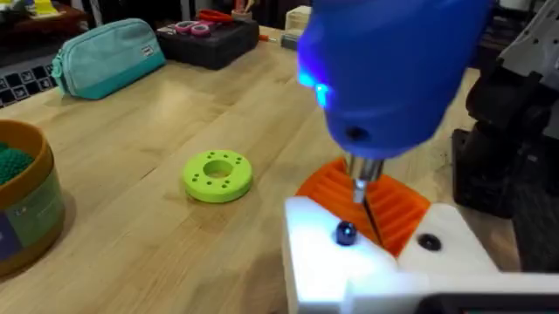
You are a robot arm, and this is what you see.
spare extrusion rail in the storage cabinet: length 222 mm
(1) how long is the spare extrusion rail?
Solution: 222 mm
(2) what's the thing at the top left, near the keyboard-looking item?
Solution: a teal zip pouch
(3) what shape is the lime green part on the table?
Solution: round ring with a center hole
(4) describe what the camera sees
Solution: A wooden workbench with assorted items on it, and a blurry blue tool and white and orange gripper parts close to the camera.
(5) How far away from the viewer does the spot at pixel [238, 204] sit? No need to be exact.
Solution: Approx. 39 centimetres
(6) Camera-to-yellowish bucket near [25, 209] range? No need to be exact.
Solution: Approx. 28 centimetres
